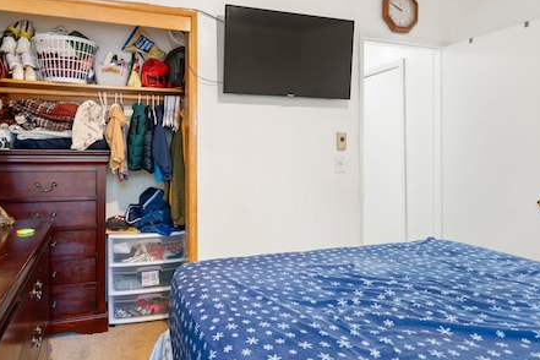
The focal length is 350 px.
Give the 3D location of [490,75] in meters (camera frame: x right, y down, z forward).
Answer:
(1.57, -0.77, 2.73)

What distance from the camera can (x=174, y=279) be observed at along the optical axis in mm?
1428

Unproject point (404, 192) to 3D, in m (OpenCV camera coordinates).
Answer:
(1.23, 0.10, 3.51)

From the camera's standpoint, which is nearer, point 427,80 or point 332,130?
point 332,130

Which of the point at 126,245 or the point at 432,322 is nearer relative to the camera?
the point at 432,322

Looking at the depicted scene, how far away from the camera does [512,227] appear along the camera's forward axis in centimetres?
269

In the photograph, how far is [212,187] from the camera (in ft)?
7.76

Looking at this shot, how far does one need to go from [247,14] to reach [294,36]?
1.21 ft

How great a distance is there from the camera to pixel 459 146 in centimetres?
298

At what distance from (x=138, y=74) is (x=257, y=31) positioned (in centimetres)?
91

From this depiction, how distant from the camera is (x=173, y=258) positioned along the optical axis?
8.30 ft

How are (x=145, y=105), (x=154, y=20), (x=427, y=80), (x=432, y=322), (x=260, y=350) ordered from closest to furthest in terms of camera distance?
(x=260, y=350) → (x=432, y=322) → (x=154, y=20) → (x=145, y=105) → (x=427, y=80)

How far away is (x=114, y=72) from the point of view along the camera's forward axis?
232 cm

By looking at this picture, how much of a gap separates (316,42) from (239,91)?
67cm

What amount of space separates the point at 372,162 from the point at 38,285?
3.33 m

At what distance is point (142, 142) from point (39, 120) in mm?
699

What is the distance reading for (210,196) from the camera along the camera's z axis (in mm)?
2361

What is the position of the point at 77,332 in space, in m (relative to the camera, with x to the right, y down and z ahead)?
(-1.25, 0.98, 2.20)

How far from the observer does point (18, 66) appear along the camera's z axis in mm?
2033

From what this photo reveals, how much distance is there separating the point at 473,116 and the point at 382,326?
7.71ft

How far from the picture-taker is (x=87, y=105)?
7.31 feet

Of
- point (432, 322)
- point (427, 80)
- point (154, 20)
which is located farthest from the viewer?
point (427, 80)

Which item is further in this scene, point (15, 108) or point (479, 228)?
point (479, 228)
